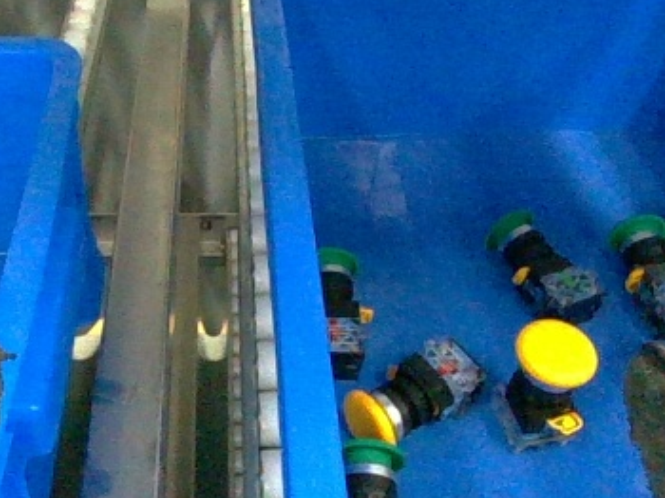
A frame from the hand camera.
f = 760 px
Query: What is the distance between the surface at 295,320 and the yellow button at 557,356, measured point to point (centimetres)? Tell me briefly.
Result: 17.3 cm
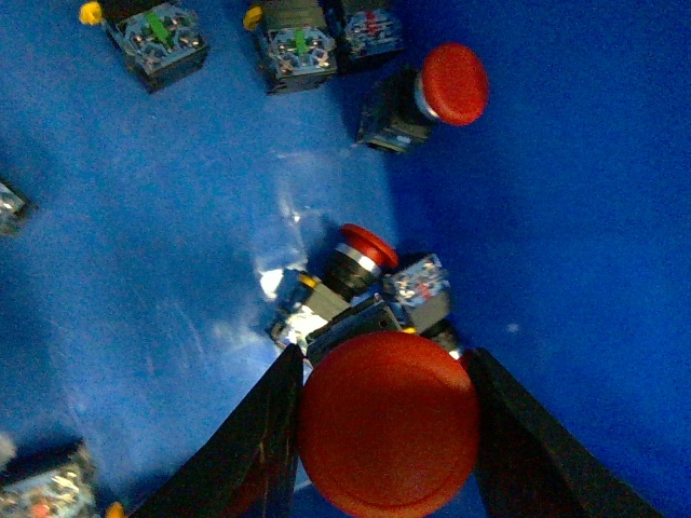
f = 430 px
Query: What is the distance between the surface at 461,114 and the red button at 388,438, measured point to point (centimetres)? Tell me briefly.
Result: 16.2 cm
